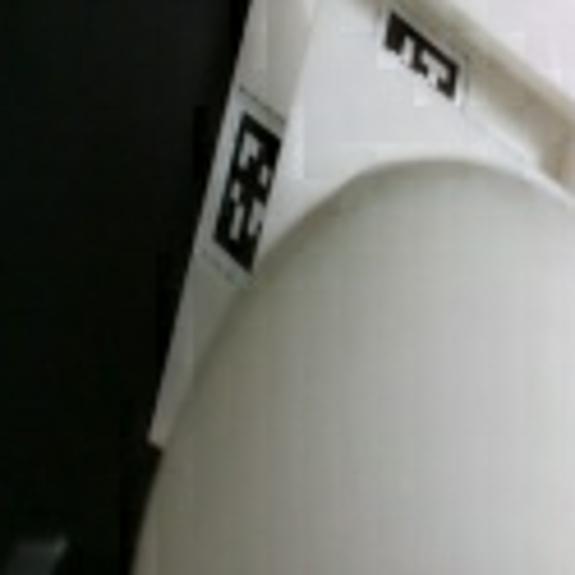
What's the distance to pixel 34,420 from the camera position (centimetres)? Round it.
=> It's 20 cm away.
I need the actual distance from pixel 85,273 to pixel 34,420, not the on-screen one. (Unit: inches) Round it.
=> Estimated: 1 in.
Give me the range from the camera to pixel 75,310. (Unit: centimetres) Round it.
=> I'd estimate 20 cm.
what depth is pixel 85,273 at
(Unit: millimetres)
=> Depth: 201 mm.
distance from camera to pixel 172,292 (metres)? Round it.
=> Close to 0.20 m.
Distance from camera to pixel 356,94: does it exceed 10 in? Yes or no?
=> No.
